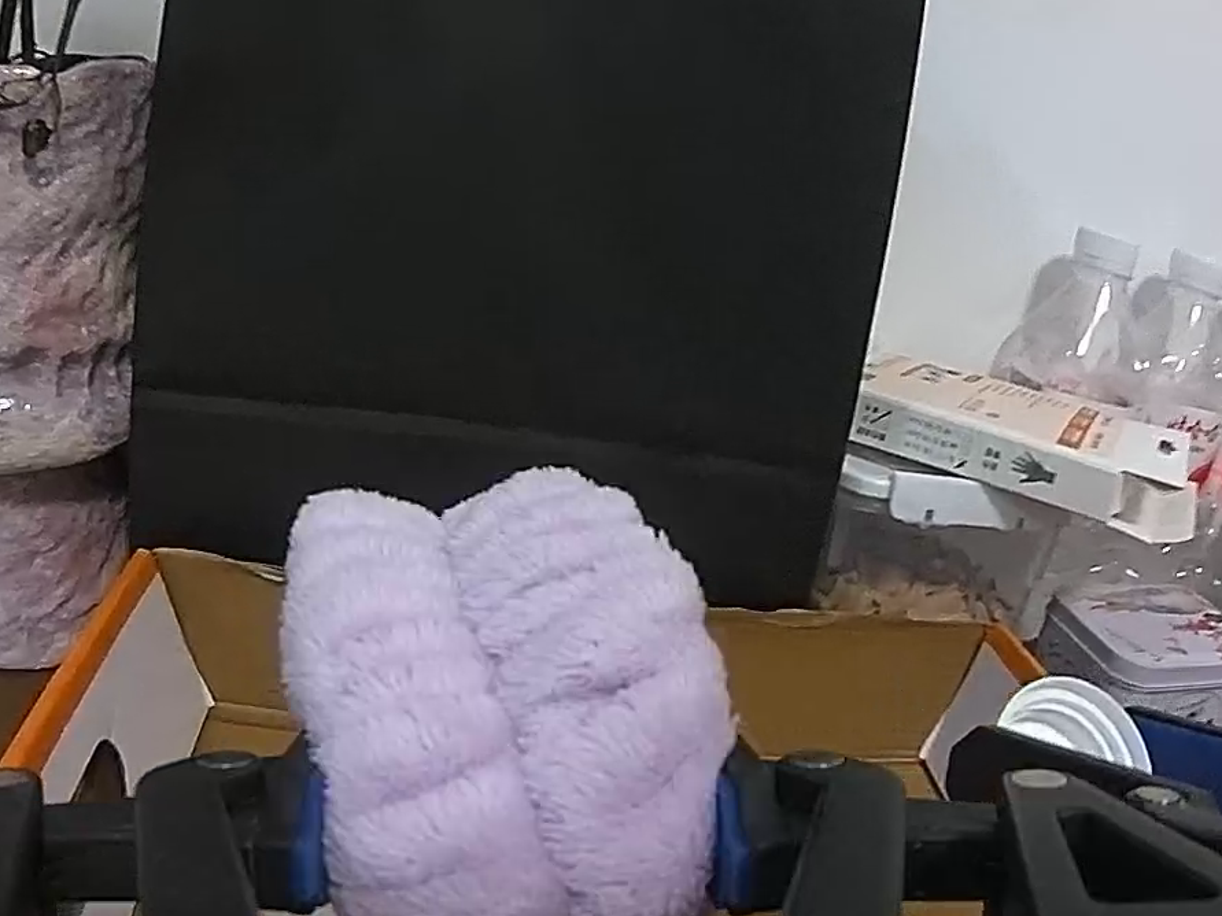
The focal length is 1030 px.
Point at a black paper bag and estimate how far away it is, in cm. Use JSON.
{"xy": [525, 159], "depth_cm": 31.9}
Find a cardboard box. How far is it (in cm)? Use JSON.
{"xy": [174, 667], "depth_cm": 34.4}
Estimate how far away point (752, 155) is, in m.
0.313
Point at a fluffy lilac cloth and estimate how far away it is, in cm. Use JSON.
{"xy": [502, 673], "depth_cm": 11.6}
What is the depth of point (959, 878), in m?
0.095
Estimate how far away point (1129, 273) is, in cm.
41.2
